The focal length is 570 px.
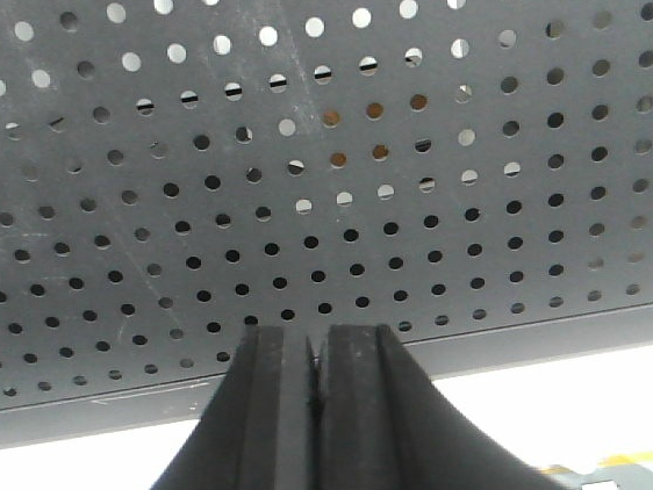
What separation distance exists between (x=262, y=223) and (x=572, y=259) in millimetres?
129

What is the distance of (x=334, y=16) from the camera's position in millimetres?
187

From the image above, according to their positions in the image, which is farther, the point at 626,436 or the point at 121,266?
the point at 626,436

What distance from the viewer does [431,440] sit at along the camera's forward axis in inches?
2.92

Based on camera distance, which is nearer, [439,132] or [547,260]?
[439,132]

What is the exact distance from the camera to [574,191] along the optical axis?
0.225 meters

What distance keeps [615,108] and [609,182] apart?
0.099 ft

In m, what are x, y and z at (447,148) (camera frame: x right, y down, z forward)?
(0.045, -0.036, 0.212)

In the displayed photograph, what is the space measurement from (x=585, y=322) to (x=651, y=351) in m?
0.027

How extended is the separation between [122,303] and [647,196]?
21.4cm

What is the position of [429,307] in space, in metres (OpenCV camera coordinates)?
(0.043, 0.026, 0.246)

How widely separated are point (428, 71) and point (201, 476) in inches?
6.41

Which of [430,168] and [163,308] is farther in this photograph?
[163,308]

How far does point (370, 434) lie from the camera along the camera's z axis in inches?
3.19

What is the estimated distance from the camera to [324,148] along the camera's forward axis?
0.209m

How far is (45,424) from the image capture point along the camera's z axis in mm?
262

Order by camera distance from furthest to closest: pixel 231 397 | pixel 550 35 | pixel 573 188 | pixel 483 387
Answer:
pixel 483 387 → pixel 573 188 → pixel 550 35 → pixel 231 397

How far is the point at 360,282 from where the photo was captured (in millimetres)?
237

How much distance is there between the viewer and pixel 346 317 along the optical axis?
243mm

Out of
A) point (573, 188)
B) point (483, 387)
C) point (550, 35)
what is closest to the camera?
point (550, 35)

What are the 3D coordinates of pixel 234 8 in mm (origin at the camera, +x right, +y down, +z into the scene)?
(-30, -78, 185)

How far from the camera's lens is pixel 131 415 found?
0.262m

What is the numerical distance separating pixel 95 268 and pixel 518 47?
0.586 feet
